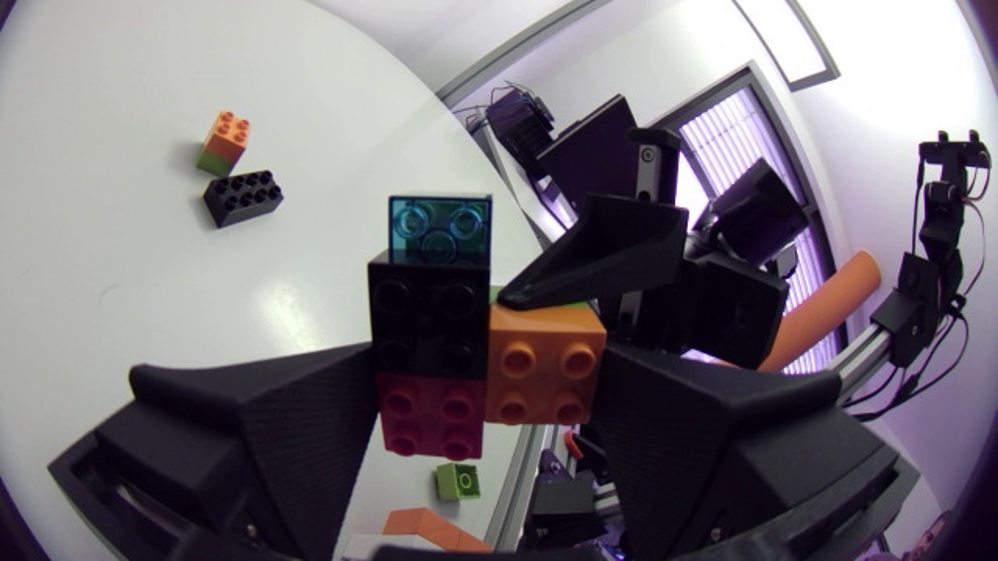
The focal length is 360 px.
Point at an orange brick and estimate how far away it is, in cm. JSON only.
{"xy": [546, 362], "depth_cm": 9.6}
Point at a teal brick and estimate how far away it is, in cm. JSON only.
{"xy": [440, 237], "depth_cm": 10.0}
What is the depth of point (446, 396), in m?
0.10
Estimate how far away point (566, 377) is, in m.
0.10
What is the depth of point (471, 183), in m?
0.79
